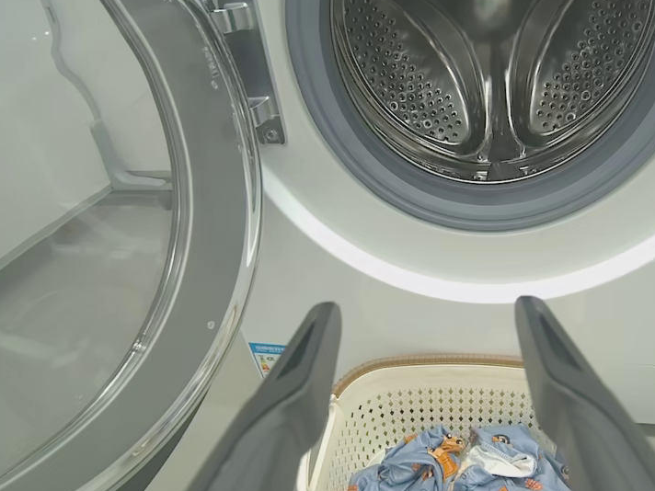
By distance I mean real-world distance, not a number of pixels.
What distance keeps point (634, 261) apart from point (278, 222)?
1.156ft

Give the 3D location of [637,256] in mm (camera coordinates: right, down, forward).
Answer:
(294, 9, 385)

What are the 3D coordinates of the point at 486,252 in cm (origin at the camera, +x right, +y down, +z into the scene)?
(16.0, 0.7, 44.1)

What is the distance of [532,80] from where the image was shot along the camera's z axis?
2.003 feet

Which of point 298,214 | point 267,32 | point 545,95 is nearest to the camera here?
point 267,32

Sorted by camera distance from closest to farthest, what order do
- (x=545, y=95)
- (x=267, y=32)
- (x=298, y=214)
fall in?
(x=267, y=32) → (x=298, y=214) → (x=545, y=95)

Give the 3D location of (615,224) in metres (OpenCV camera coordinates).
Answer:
(0.270, -0.020, 0.385)

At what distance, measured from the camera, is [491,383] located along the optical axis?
1.623 ft

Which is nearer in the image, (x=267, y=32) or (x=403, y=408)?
(x=267, y=32)

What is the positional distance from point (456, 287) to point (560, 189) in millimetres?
146

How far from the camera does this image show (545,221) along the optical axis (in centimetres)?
40.7

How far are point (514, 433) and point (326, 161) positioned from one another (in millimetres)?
372

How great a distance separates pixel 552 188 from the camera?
0.39 m

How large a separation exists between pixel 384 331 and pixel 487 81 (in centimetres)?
40.1

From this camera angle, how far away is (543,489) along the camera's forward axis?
422mm

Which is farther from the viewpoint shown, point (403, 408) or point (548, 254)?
point (403, 408)

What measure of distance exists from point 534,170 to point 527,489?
1.087ft

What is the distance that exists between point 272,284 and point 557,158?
0.33 m

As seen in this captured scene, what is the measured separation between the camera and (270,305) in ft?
1.78

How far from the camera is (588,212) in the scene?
389mm

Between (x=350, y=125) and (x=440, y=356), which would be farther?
(x=440, y=356)

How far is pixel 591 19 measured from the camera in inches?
21.47

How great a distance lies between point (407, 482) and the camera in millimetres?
468
